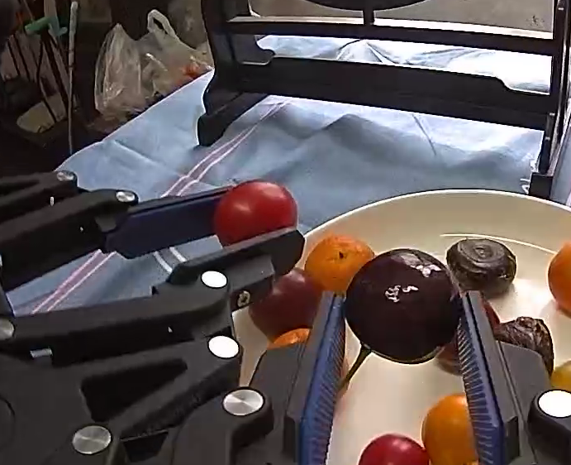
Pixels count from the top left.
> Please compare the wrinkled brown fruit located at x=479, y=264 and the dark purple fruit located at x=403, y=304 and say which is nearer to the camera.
dark purple fruit
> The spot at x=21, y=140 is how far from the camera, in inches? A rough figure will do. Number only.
91
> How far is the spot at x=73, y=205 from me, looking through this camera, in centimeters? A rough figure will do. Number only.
16
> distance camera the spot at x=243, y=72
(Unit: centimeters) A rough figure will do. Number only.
54
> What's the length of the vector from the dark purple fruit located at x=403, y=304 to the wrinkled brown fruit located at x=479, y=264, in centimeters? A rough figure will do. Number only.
18
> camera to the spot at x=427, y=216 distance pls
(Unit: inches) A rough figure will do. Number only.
13
